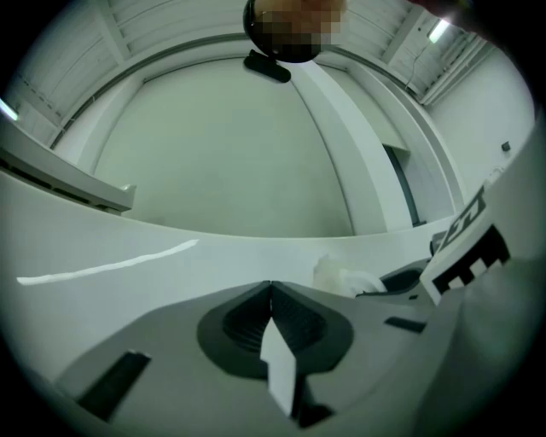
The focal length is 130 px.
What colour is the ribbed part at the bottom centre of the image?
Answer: Black
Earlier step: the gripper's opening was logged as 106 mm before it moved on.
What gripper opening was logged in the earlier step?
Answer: The gripper's opening was logged as 106 mm.
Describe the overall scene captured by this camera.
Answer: A wide fisheye view looks across a pale indoor space with large light-coloured wall panels and a ceiling fitted with bright lights. Grey and black gripper parts fill the bottom of the frame, with a smooth white surface behind them. A dark rounded object and a blurred, pixelated patch appear at the top.
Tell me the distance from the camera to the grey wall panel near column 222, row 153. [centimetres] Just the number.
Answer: 51.1
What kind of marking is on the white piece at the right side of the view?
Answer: Black blocky printed pattern
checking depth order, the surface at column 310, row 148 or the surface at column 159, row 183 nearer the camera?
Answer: surface at column 159, row 183
